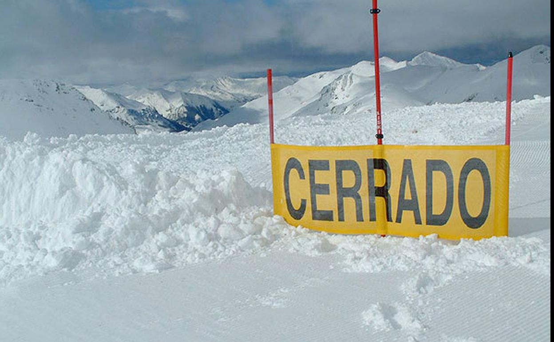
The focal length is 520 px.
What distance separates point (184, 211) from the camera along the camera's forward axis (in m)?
5.84

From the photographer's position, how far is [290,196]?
5.98m

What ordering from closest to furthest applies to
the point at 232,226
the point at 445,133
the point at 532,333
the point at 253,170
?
1. the point at 532,333
2. the point at 232,226
3. the point at 253,170
4. the point at 445,133

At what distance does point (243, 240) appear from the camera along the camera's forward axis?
545cm

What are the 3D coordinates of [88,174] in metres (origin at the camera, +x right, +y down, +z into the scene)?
(-2.32, 0.04, 6.40)

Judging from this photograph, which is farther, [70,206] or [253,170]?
[253,170]

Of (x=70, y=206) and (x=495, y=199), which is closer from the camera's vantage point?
(x=495, y=199)

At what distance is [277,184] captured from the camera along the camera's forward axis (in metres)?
6.07

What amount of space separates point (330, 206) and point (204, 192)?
1.51 m

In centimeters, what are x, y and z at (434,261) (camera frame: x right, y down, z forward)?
(141, 81, 464)

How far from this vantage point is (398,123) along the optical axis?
14.6 metres

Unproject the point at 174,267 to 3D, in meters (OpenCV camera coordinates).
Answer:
(-0.98, 0.92, 5.00)

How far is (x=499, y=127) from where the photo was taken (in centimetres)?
1177

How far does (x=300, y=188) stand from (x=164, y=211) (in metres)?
1.55

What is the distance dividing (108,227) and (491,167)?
3953mm

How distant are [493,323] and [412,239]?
168cm

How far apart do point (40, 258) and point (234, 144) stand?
8023mm

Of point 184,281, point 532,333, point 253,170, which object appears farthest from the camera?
point 253,170

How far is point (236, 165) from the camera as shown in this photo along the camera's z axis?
10.6m

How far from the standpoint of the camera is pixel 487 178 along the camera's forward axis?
199 inches

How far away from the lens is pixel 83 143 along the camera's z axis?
12828 mm

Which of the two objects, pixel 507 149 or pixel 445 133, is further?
pixel 445 133

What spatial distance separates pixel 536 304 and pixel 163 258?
3306mm
